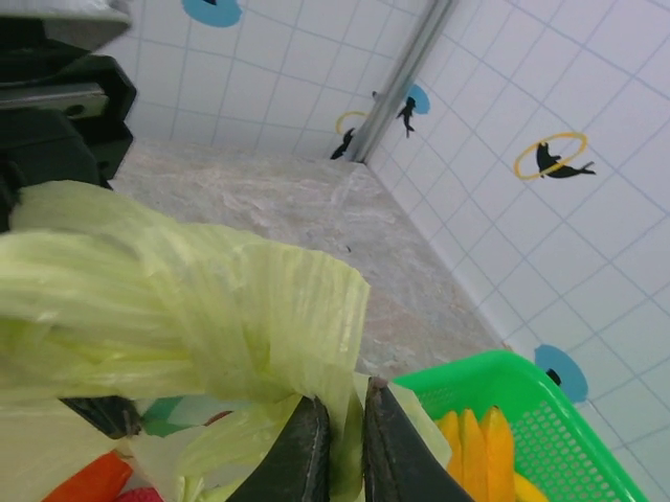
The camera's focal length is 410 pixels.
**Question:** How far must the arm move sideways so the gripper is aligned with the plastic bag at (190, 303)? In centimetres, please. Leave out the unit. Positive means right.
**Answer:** -3.5

